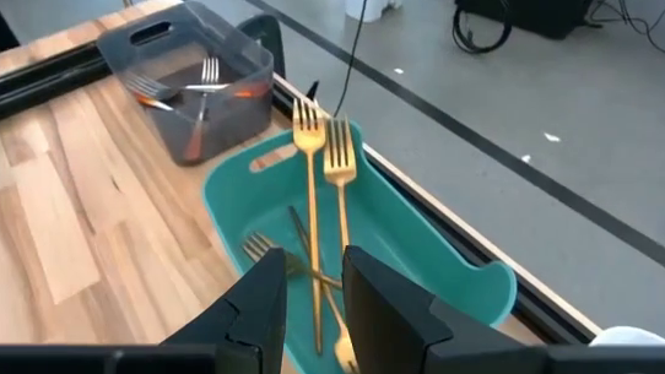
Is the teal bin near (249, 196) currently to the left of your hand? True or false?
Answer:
True.
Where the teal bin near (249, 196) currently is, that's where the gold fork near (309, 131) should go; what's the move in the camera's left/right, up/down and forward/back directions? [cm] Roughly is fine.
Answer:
Left by 5cm; down by 5cm; forward by 1cm.
